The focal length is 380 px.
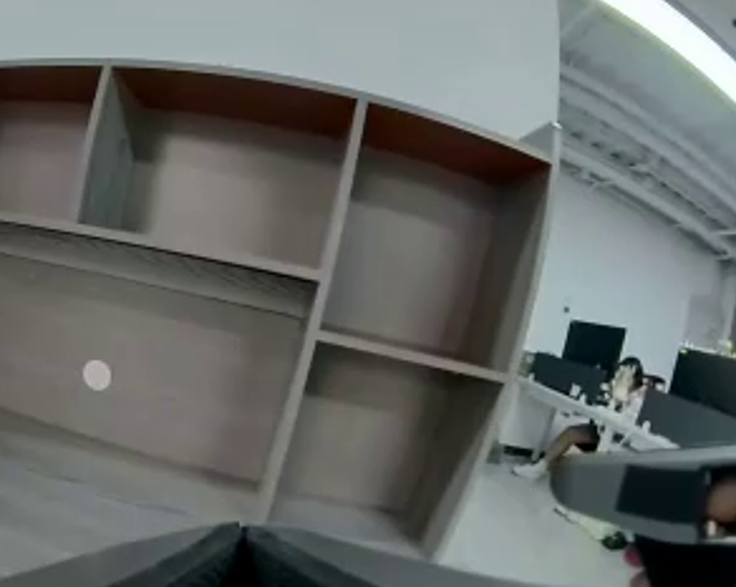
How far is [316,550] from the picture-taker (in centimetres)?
8.4

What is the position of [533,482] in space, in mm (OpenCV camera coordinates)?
(1511, 1561, 3168)

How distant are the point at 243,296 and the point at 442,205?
1.066ft

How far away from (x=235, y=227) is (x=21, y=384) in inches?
17.83

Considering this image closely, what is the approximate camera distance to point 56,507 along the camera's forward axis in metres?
0.297

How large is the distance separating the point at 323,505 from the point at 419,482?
16.4 centimetres

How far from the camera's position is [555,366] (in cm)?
321.5

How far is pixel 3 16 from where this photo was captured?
406 mm

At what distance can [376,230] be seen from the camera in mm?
573

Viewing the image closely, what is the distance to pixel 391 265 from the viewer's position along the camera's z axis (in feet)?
1.905

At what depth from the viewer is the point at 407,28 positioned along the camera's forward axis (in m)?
0.577

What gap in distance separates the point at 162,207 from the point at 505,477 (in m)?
3.409

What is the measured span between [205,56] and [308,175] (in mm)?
245

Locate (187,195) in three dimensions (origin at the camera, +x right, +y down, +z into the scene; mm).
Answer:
(-252, -151, 508)

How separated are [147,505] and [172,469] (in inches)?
4.26

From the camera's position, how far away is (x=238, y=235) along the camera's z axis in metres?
0.527

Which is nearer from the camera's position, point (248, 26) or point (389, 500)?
point (248, 26)

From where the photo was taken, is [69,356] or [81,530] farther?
[69,356]

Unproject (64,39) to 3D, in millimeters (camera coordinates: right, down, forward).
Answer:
(-454, -451, 441)

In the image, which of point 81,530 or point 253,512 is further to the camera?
point 253,512

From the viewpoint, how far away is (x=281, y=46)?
529 millimetres
